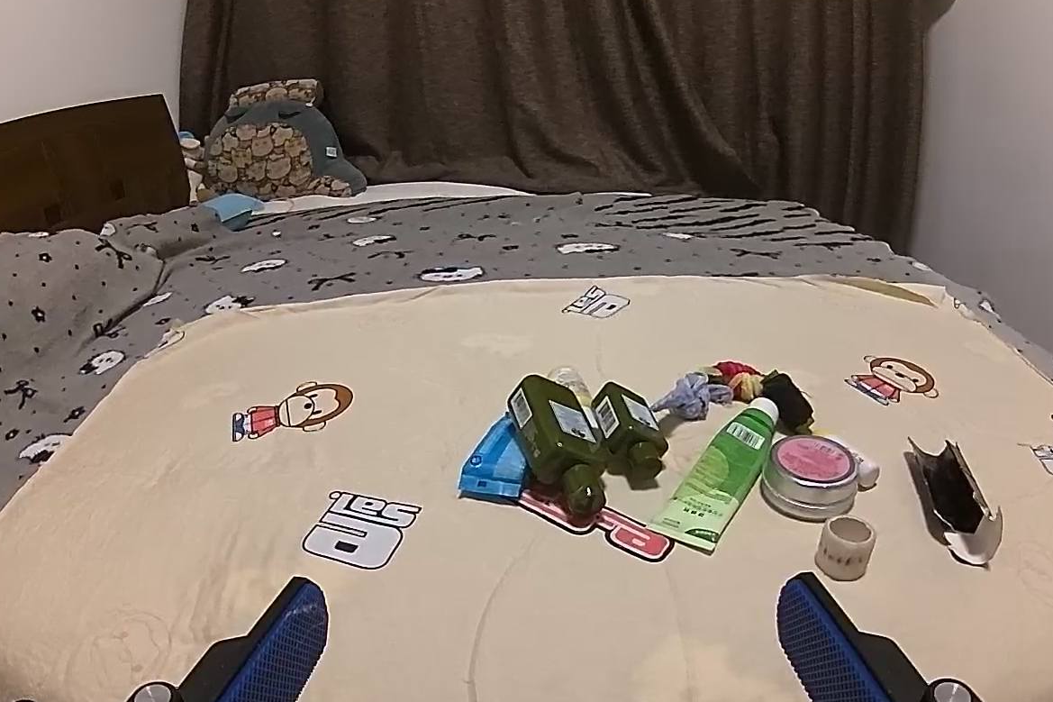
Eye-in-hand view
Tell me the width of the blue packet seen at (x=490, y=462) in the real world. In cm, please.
3.8 centimeters
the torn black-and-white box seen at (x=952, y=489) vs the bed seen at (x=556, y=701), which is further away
The torn black-and-white box
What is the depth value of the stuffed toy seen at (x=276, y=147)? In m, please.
1.414 meters
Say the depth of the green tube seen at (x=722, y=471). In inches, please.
14.6 inches
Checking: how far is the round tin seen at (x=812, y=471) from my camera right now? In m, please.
0.338 meters
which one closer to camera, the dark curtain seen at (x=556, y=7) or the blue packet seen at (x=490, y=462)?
The blue packet
